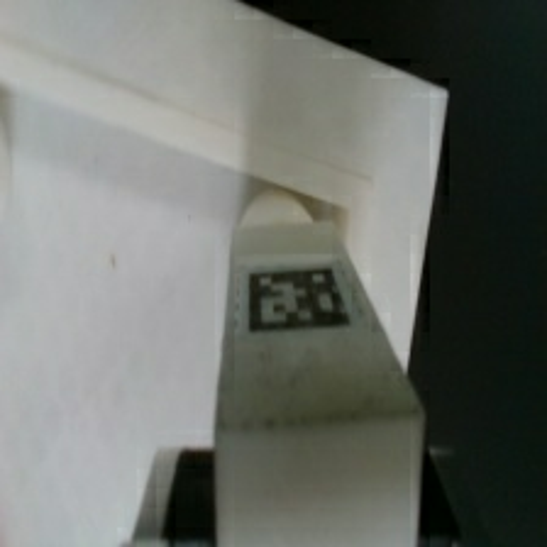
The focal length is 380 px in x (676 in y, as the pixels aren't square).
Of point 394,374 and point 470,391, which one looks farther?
point 470,391

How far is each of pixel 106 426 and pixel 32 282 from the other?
0.133ft

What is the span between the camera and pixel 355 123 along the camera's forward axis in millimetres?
119

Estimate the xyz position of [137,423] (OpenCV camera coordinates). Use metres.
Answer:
(-0.055, 0.034, 0.153)

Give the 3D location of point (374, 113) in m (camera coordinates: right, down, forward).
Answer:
(0.030, -0.027, 0.119)

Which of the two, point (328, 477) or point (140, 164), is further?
point (140, 164)

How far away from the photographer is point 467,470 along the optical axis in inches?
6.67

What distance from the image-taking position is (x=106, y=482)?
0.509 ft

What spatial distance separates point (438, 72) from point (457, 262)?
43mm

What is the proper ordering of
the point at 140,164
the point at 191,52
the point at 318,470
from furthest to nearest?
the point at 140,164 > the point at 191,52 > the point at 318,470

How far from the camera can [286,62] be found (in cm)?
11.5

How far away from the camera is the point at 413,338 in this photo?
0.16m

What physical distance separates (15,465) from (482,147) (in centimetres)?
19.6

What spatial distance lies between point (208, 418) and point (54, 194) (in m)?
0.07

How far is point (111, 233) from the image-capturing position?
142 millimetres

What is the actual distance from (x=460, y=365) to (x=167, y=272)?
0.398ft

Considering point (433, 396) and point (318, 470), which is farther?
point (433, 396)

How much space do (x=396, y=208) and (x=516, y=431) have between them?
0.09m

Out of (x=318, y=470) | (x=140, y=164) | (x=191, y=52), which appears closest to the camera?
(x=318, y=470)

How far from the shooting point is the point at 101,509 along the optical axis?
0.16 meters

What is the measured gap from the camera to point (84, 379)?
5.86 inches

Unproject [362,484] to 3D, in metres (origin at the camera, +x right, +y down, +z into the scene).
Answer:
(0.013, 0.019, 0.061)

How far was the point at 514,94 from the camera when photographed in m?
0.15
